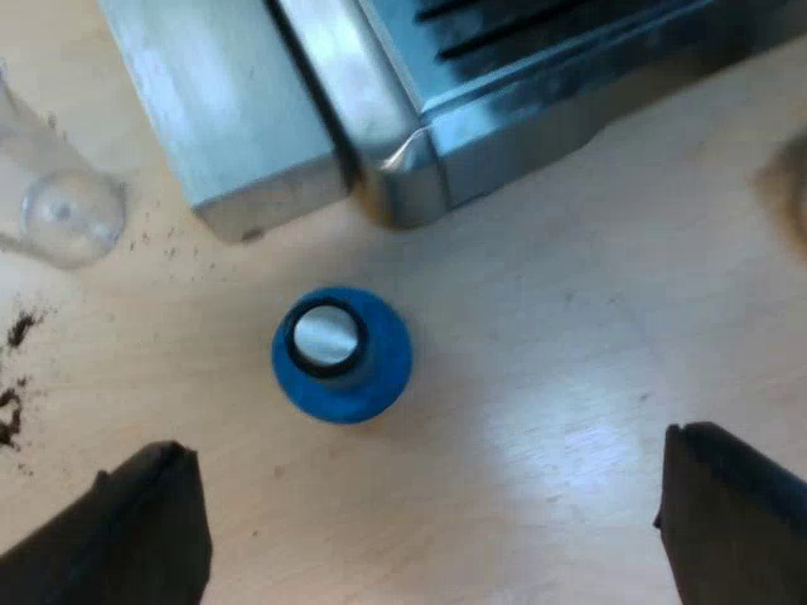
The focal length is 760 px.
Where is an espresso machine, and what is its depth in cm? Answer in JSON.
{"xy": [505, 88], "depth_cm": 25.3}
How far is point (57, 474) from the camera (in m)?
0.28
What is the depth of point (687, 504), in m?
0.11
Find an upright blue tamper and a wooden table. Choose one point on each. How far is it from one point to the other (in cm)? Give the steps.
Upright blue tamper: at (342, 354), depth ≈ 22.1 cm
Wooden table: at (568, 315), depth ≈ 29.4 cm
Offset across the image ≈ 8.1 cm
Depth offset = 29.4 - 22.1 = 7.3 cm
Straight-line distance = sqrt(offset across the image^2 + depth offset^2) = sqrt(8.1^2 + 7.3^2) = 10.9 cm
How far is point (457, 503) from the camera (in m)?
0.28
